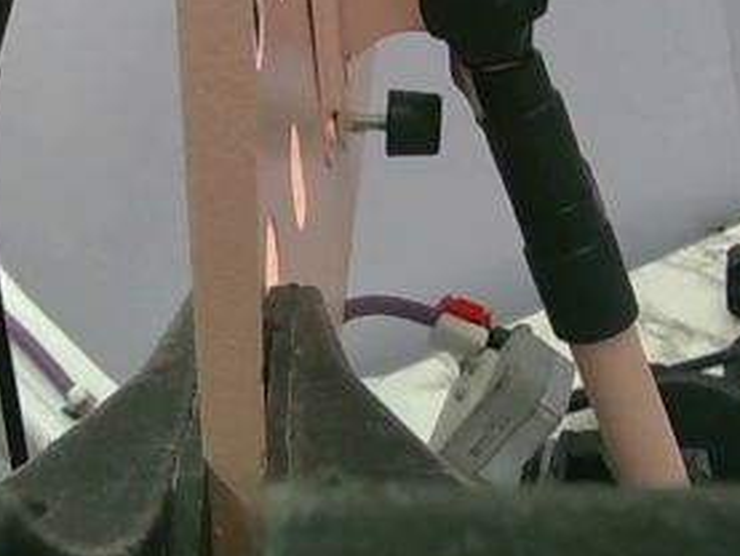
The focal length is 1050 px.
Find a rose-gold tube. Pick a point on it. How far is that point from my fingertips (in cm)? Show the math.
Where the fingertips would meet: pixel (266, 303), depth ≈ 14.9 cm
Rose-gold tube: pixel (639, 445), depth ≈ 48.9 cm
Forward = object depth − fingertip depth = 48.9 − 14.9 = 34.0 cm
Right of the fingertips ≈ 16.1 cm
Down from the fingertips ≈ 11.1 cm
Total distance = √(forward² + right² + down²) = √(34.0² + 16.1² + 11.1²) = 39.2 cm
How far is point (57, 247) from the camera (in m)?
0.922
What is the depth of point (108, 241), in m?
0.933
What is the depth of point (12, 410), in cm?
44.3
